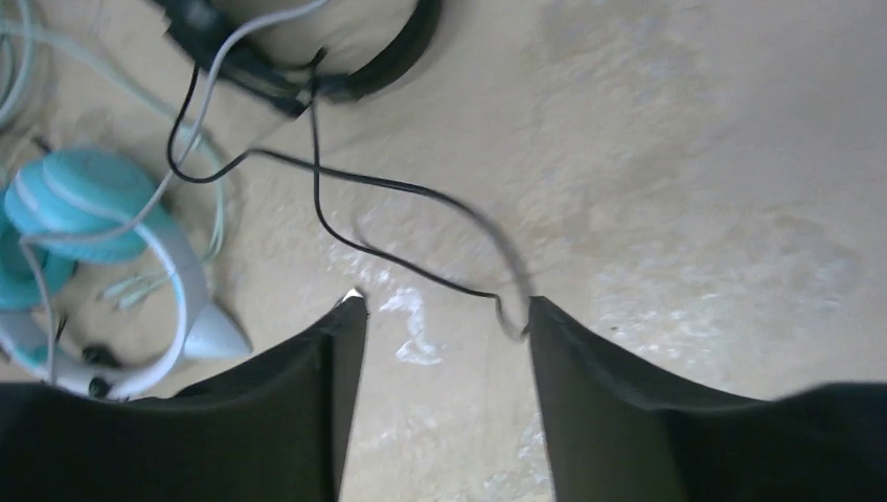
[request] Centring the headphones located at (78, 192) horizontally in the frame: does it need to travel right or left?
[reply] Right
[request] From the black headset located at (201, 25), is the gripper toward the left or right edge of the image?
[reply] Right
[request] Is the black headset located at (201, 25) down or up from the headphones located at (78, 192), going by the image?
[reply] Up
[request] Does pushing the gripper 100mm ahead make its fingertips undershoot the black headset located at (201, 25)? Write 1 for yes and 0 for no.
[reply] 1
